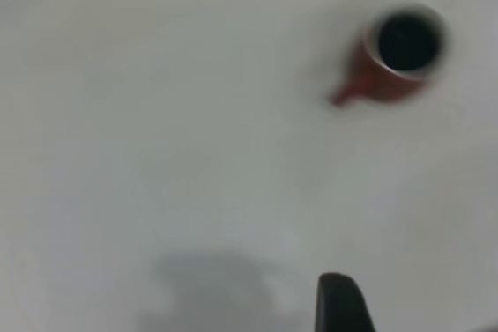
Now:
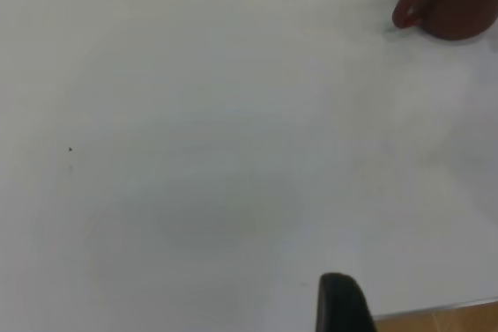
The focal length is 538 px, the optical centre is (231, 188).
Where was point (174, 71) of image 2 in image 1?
[124, 188]
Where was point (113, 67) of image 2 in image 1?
[64, 196]
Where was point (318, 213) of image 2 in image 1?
[283, 308]
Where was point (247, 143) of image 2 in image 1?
[208, 251]
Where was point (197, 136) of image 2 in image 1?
[162, 254]
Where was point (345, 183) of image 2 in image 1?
[301, 273]
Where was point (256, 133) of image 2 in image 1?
[214, 239]
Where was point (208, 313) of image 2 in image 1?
out of view
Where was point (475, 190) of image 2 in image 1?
[411, 257]
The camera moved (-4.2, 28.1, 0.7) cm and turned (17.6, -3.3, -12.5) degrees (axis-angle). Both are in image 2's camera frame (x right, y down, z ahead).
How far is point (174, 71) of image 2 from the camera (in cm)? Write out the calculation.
Match in image 1: (124, 188)
Lens distortion: small
Without the rotation = (124, 188) rotated by (-17.6, 3.3, 12.5) degrees = (136, 335)
Disparity in y = 335 - 71 = 264 px
Pixels from centre = 335 - 188 = 147 px
Depth = (focal length * move down - pixels from centre * move ahead) / disparity = (538 * 28.1 - 147 * 0.7) / 264 = (15117.8 - 102.9) / 264 = 15014.9 / 264 = 56.9 cm
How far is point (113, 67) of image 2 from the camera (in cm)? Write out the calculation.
Match in image 1: (64, 196)
Lens distortion: small
Without the rotation = (64, 196) rotated by (-17.6, 3.3, 12.5) degrees = (75, 329)
Disparity in y = 329 - 67 = 262 px
Pixels from centre = 329 - 188 = 141 px
Depth = (focal length * move down - pixels from centre * move ahead) / disparity = (538 * 28.1 - 141 * 0.7) / 262 = (15117.8 - 98.7) / 262 = 15019.1 / 262 = 57.3 cm
